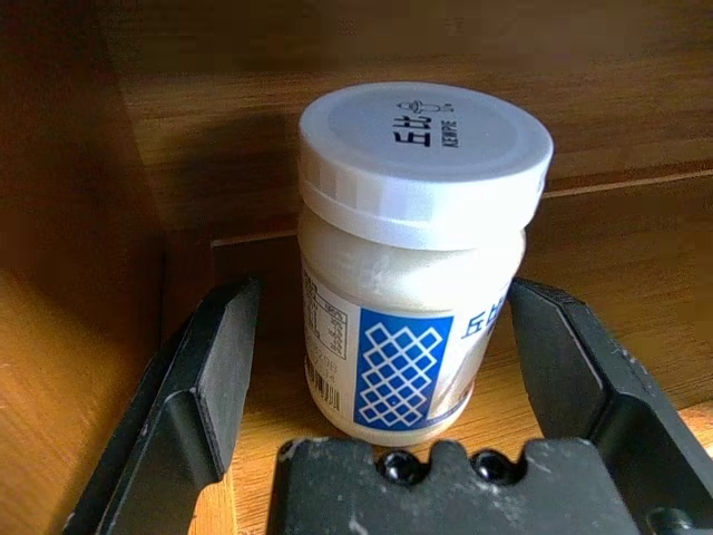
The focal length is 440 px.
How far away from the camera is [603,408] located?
0.235 feet

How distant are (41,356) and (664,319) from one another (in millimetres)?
213

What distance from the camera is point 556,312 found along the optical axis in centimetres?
8.8

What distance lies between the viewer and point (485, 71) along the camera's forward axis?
20.1 centimetres

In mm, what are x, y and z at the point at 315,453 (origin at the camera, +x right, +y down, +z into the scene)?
(-6, 25, 60)

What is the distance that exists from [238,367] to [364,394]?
36mm

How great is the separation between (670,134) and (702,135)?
0.090 feet

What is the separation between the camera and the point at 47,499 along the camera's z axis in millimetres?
79

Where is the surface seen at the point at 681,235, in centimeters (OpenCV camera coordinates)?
(17.0, -1.8, 22.7)

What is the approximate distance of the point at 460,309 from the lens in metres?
0.094

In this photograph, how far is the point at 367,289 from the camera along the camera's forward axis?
92 mm

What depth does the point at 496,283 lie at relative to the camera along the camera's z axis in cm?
9.5

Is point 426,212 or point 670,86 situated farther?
point 670,86

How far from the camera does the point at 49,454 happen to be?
3.18 inches

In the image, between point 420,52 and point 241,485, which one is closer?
point 241,485

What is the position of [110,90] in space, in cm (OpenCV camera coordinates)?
(-8.5, -6.2, 14.9)

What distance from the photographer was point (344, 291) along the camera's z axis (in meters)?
0.096

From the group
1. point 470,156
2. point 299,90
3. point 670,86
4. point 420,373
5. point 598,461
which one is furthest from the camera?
point 670,86

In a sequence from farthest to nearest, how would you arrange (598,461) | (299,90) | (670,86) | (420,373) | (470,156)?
(670,86), (299,90), (420,373), (470,156), (598,461)

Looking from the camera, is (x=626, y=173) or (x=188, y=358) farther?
(x=626, y=173)

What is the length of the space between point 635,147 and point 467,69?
0.136m

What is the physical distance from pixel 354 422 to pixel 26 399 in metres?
0.077
